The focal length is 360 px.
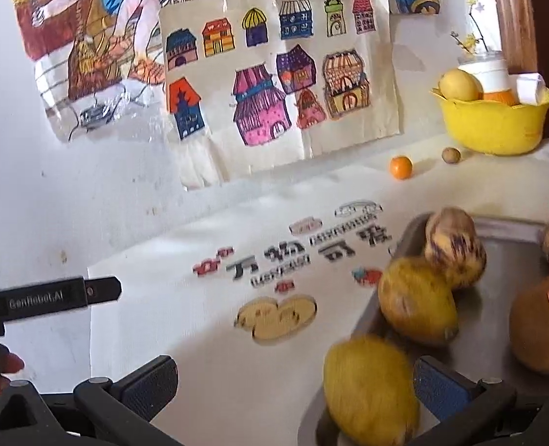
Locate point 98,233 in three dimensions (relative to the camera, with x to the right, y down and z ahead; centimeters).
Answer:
(-25.0, 0.8, 48.0)

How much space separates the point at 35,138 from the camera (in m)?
0.401

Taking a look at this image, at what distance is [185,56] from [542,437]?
493mm

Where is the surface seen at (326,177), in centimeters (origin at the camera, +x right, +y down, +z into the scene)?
(7.8, -7.0, 55.4)

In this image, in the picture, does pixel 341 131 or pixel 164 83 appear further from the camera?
pixel 341 131

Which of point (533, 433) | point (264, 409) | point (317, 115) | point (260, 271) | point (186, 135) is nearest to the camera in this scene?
point (533, 433)

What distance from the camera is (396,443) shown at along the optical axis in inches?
6.14

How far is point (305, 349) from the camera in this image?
0.268m

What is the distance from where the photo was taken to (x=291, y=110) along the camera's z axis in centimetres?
51.5

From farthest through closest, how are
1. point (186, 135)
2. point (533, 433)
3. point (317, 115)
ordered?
point (317, 115)
point (186, 135)
point (533, 433)

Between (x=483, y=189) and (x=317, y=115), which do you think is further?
(x=317, y=115)

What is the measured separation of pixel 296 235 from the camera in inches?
16.66

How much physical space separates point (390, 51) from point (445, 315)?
478 mm

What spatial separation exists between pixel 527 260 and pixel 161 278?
392 mm

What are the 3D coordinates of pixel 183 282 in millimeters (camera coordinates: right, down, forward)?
(-101, 64, 391)

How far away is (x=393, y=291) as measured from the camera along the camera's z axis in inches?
9.47

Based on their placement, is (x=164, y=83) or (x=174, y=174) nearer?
(x=164, y=83)

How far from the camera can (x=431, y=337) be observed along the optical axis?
0.222 metres

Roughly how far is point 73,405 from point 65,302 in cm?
13.6

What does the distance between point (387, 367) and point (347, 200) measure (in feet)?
1.050

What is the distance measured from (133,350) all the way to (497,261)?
1.163 ft

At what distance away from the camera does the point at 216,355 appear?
0.283 meters

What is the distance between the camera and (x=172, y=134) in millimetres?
472
